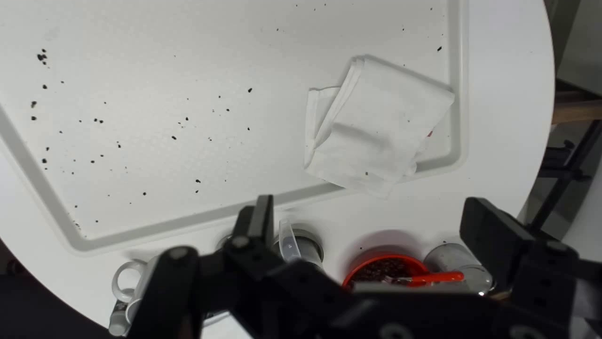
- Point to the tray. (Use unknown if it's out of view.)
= (212, 219)
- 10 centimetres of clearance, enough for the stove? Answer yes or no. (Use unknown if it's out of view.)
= unknown
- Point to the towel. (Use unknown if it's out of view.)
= (384, 120)
